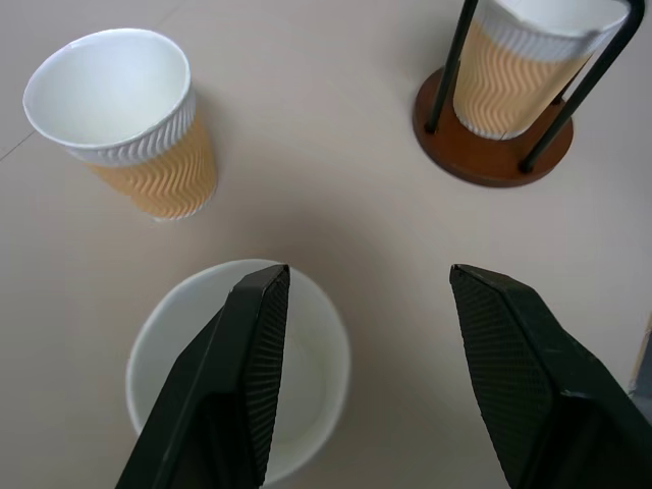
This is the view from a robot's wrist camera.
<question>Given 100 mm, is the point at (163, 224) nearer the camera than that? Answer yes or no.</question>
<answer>no</answer>
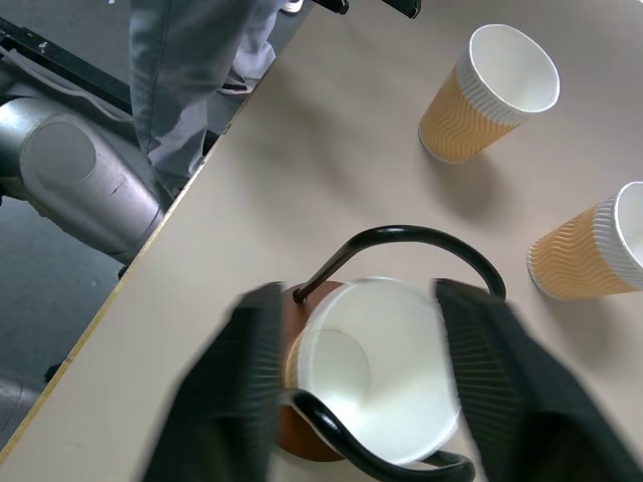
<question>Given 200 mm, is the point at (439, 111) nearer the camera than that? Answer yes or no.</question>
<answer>no</answer>
